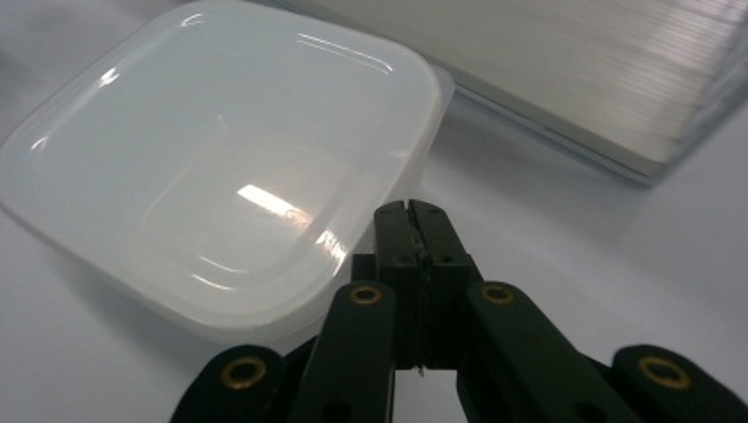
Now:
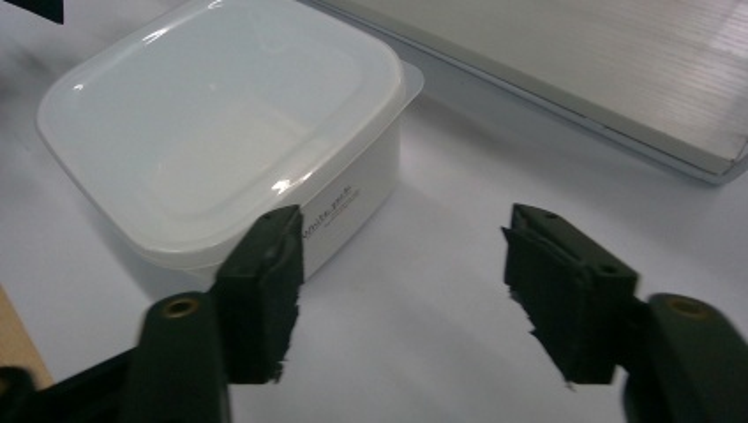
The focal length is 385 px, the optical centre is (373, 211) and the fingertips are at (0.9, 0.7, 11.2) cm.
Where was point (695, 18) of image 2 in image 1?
[632, 21]
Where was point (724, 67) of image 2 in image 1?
[656, 70]
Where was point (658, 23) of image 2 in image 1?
[598, 25]
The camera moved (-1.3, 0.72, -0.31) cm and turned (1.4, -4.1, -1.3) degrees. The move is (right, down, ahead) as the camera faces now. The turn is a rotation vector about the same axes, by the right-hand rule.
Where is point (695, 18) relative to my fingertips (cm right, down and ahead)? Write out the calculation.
Same point in image 1: (632, 21)
Lens distortion: small
Corrected for the turn = (632, 21) rotated by (-1.4, 4.1, 1.3) degrees = (675, 29)
Shift in x = 675 - 695 = -20 px
Pixels from centre = 675 - 373 = 302 px
Depth = (focal length * move right - pixels from centre * move ahead) / shift = (385 * (-1.3) - 302 * (-0.31)) / (-20) = (-500.5 - (-93.62)) / (-20) = -406.88 / (-20) = 20.3 cm
Right of the camera ~ 17.2 cm
Down from the camera ~ -10.3 cm
Offset = (right, down, depth) - fingertips = (17.2, -10.3, 20.3) - (0.9, 0.7, 11.2) = (16.3, -11.0, 9.1) cm
Is that point where the fingertips would close? no
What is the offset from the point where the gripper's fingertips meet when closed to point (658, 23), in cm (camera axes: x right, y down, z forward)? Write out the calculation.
Same point in image 1: (598, 25)
Lens distortion: small
Corrected for the turn = (598, 25) rotated by (-1.4, 4.1, 1.3) degrees = (638, 34)
Shift in x = 638 - 658 = -20 px
Pixels from centre = 638 - 373 = 265 px
Depth = (focal length * move right - pixels from centre * move ahead) / shift = (385 * (-1.3) - 265 * (-0.31)) / (-20) = (-500.5 - (-82.15)) / (-20) = -418.35 / (-20) = 20.9 cm
Right of the camera ~ 15.7 cm
Down from the camera ~ -10.3 cm
Offset = (right, down, depth) - fingertips = (15.7, -10.3, 20.9) - (0.9, 0.7, 11.2) = (14.8, -11.0, 9.7) cm
Is that point where the fingertips would close? no
